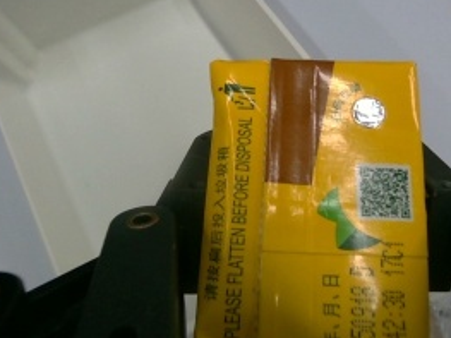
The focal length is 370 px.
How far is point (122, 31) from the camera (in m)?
0.346
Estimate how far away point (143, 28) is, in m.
0.350
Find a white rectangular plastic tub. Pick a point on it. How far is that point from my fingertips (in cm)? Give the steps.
Where the fingertips would meet: pixel (311, 167), depth ≈ 11.2 cm
White rectangular plastic tub: pixel (91, 28), depth ≈ 34.1 cm
Ahead = object depth − fingertip depth = 34.1 − 11.2 = 22.9 cm
Right of the fingertips ≈ -18.4 cm
Down from the fingertips ≈ -11.4 cm
Straight-line distance = √(ahead² + right² + down²) = √(22.9² + (-18.4)² + (-11.4)²) = 31.5 cm
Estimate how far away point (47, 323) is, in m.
0.062
